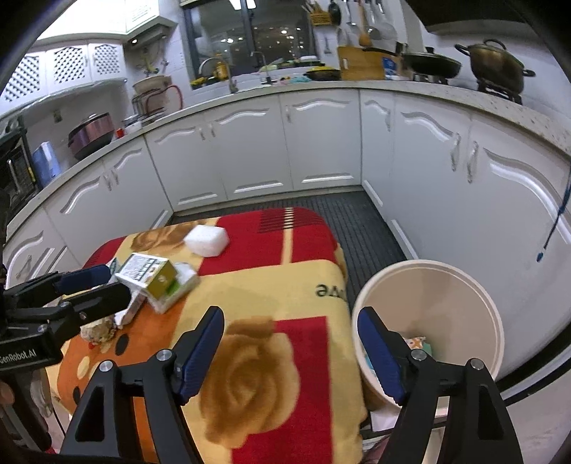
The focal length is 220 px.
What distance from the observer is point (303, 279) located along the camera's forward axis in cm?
26.6

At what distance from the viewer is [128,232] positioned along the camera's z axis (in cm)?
99.1

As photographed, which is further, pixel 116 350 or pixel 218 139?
pixel 218 139

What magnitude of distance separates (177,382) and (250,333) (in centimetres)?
16.3

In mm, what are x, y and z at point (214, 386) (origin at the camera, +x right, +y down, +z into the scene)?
(-71, 129, 178)

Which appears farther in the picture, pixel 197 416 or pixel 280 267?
pixel 280 267

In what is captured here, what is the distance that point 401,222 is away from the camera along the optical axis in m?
0.868

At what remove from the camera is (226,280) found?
0.928 ft

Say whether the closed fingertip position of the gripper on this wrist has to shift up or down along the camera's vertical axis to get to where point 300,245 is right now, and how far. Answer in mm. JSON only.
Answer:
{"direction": "up", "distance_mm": 48}

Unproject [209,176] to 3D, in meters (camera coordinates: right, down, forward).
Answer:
(-0.515, -0.511, 1.341)

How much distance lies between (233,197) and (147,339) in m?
1.338

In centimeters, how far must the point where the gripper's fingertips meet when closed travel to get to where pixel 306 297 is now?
11.9

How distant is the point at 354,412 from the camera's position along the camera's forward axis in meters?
0.150

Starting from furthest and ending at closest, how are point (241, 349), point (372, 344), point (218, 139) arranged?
point (218, 139)
point (241, 349)
point (372, 344)

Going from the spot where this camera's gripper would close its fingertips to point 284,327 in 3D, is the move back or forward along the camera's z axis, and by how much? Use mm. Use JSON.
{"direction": "forward", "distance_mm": 92}

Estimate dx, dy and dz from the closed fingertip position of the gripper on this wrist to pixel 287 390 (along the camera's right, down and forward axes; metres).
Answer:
(0.000, 0.086, 0.041)

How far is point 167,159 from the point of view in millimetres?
1215

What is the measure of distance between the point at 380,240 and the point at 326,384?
0.989 m

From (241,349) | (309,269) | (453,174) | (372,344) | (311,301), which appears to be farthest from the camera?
(453,174)

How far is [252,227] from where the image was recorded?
36.5 centimetres

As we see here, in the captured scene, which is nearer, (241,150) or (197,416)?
(197,416)

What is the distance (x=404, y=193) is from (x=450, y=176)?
1.080 ft

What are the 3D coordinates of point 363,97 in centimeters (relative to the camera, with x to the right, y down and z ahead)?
(42.1, -86.3, 94.4)

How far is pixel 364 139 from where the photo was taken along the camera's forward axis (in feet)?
3.686

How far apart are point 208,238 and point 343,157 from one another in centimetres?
121.8

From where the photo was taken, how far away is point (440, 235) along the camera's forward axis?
57.1 cm

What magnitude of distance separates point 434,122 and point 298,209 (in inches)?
20.46
